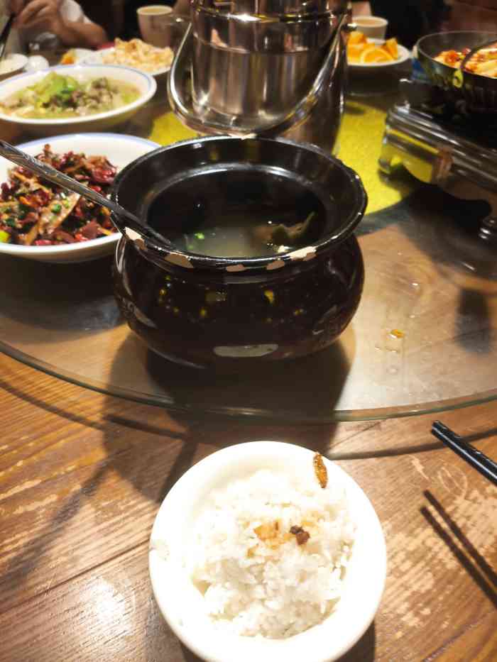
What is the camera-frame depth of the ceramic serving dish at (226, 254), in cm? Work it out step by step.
Edges: (114, 259), (363, 259)
Physical size across the view ≈ 18.7 cm
Size in pixels = 363 − 114 = 249 px
Focal length ≈ 500 px
Distance from the camera = focal length × physical size / size in pixels = 500 × 18.7 / 249 = 37.6 cm
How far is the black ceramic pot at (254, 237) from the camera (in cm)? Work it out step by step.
Edges: (114, 257), (362, 257)
Physical size across the view ≈ 18.6 cm
Size in pixels = 362 − 114 = 248 px
Distance from the camera = focal length × physical size / size in pixels = 500 × 18.6 / 248 = 37.5 cm
